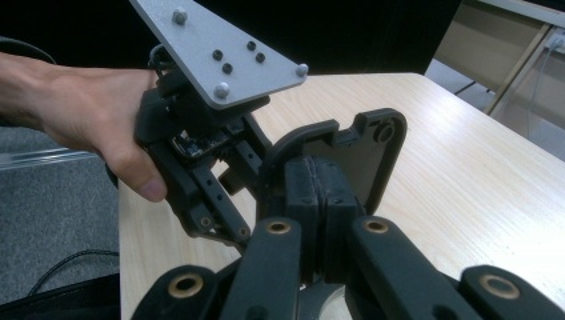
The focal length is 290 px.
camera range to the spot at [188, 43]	12.3cm.
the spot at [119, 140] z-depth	14.7cm.
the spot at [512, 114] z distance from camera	142.9cm.
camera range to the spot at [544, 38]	125.6cm.
